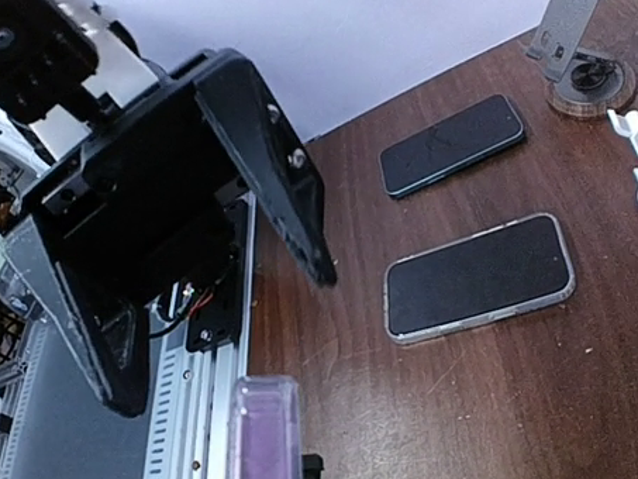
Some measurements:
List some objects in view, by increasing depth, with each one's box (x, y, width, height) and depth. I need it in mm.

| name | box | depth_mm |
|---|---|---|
| black smartphone | [384, 214, 191, 130] | 313 |
| black round object | [572, 62, 42, 30] | 352 |
| black smartphone | [380, 94, 145, 105] | 403 |

